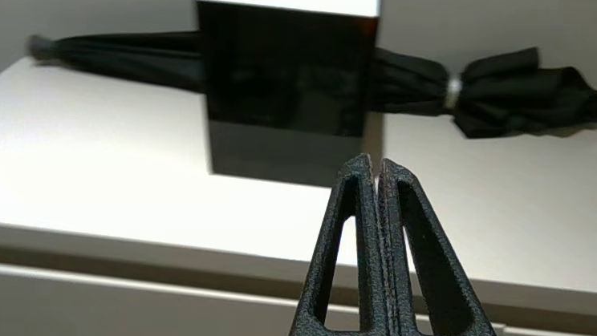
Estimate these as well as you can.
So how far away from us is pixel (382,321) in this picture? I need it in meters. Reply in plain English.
I'd say 0.082 m.

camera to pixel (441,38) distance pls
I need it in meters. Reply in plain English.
Roughly 0.588 m.

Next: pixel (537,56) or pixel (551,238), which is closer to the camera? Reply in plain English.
That would be pixel (551,238).

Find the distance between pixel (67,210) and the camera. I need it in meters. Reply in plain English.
Maybe 0.431 m.

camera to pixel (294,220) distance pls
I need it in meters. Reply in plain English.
The camera is 0.422 m from pixel (294,220).

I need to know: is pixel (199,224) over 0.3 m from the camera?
yes

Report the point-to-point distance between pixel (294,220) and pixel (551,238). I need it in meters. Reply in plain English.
Just about 0.210 m.

